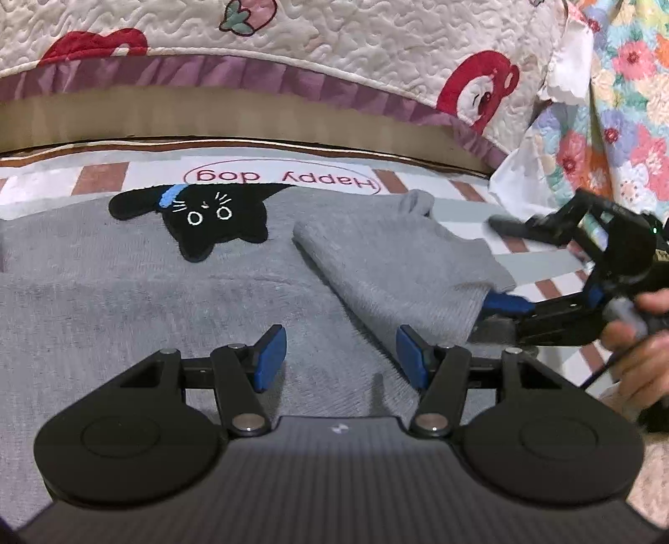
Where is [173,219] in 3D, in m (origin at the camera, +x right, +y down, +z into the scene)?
(-0.147, -0.036, 0.250)

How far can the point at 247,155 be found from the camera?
0.415 metres

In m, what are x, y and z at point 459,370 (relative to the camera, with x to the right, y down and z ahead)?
(0.036, 0.033, 0.084)

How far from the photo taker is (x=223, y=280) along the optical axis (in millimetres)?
226

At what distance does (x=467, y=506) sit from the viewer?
0.037 m

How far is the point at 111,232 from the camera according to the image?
0.223 metres

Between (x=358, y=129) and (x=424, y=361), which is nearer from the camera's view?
(x=424, y=361)

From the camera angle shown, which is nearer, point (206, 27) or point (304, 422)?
point (304, 422)

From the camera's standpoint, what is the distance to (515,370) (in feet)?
0.259

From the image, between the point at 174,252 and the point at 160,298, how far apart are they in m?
0.053

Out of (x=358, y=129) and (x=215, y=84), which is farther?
(x=358, y=129)

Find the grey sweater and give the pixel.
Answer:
[126, 301]

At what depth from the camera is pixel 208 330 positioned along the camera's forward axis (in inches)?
7.70

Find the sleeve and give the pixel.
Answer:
[402, 268]

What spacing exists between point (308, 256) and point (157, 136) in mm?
323

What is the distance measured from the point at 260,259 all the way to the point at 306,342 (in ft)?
0.280

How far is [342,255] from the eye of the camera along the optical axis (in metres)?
0.260

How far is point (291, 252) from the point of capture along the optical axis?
0.276 metres

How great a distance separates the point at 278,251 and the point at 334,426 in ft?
0.732
